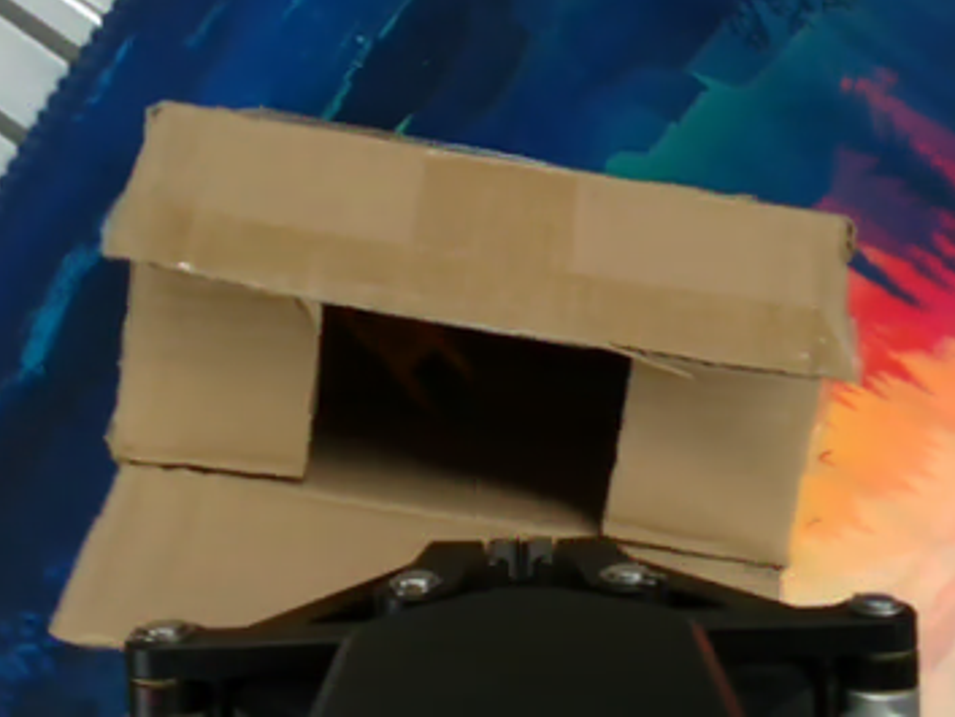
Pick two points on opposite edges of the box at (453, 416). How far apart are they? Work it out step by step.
Actual size ≈ 20.6 cm
Edge pixels: (122, 371), (805, 465)
Size in pixels = √((805 − 122)² + (465 − 371)²) = 689 px
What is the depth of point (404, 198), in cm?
34.5
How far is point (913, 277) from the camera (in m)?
0.50
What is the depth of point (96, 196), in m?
0.50
